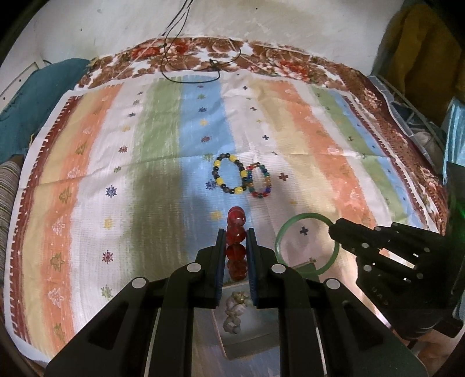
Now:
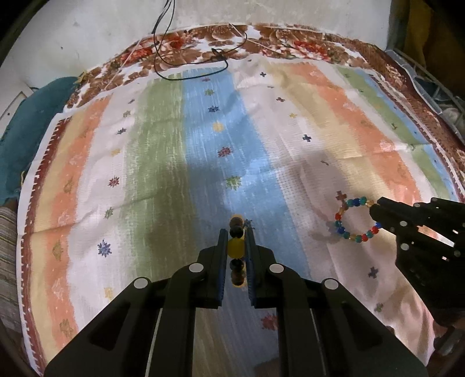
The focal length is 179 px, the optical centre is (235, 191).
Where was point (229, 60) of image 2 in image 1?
[221, 72]
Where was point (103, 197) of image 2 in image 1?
[114, 158]
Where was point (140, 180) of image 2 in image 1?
[144, 150]
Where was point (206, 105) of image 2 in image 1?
[197, 106]
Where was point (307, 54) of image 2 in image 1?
[288, 73]
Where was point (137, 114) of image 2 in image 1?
[145, 104]
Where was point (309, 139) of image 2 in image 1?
[266, 138]
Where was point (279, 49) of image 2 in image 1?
[265, 67]
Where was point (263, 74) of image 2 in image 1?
[245, 87]
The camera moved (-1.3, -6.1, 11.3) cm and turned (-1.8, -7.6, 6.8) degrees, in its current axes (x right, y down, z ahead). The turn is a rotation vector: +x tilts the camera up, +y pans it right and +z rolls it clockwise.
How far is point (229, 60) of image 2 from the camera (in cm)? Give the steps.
In image 1: (221, 72)
Lens distortion: too large to triangulate
Estimated depth ~ 43.3 cm
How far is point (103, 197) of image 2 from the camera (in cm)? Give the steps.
In image 1: (114, 158)
Lens distortion: too large to triangulate
Estimated depth ~ 22.6 cm
